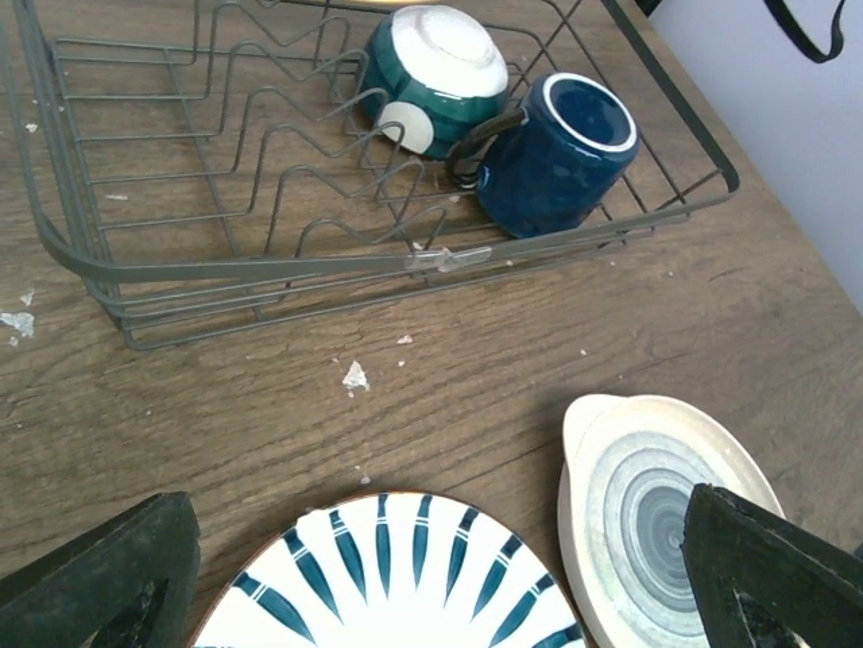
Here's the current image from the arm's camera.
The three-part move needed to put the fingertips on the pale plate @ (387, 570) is 25 mm left, 143 mm down and 112 mm forward.
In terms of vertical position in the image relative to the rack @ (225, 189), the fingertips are further down.
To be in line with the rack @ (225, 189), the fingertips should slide 132 mm left.
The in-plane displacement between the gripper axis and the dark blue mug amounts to 79 mm right and 39 mm up.
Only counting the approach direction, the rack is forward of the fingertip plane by 260 mm.
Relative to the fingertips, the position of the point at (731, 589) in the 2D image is lower.
